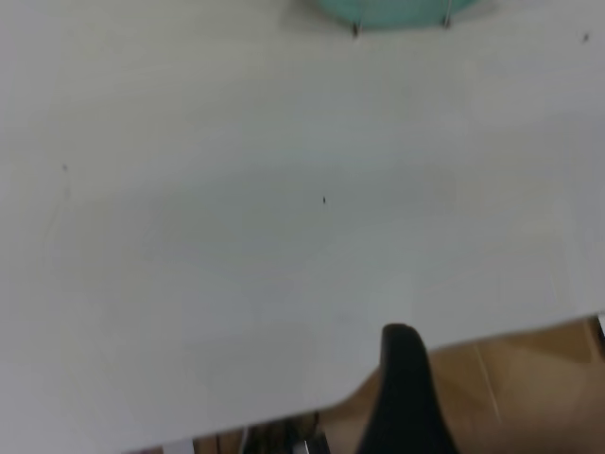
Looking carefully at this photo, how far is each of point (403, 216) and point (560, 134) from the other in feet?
0.516

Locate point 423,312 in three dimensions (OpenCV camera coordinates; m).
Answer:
(0.088, 0.060, 0.443)

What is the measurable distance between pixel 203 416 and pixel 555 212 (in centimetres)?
31.8

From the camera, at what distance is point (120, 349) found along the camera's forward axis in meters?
0.426

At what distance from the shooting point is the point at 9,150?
1.565 feet

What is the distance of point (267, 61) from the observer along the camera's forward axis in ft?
1.682

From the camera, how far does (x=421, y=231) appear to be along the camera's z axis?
0.465 metres

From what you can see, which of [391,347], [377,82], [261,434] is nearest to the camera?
[391,347]

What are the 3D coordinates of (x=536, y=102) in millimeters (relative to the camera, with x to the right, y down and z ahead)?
(198, -114, 508)

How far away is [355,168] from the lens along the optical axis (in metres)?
0.481

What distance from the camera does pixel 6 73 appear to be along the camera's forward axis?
1.641 feet

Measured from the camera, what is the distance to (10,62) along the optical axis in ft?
1.652

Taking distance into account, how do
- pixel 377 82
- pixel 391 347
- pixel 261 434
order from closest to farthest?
pixel 391 347 < pixel 261 434 < pixel 377 82

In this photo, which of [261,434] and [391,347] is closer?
[391,347]

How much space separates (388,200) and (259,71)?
0.162 metres

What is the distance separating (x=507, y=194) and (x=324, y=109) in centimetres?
16.8

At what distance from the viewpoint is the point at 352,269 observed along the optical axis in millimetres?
452

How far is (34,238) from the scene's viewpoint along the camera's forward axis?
0.453 meters

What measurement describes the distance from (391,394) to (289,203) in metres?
0.377

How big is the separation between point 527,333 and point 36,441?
1.201ft

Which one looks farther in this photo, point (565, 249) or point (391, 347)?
point (565, 249)

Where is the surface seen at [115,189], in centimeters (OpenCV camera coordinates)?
(-15.5, -3.6, 46.8)
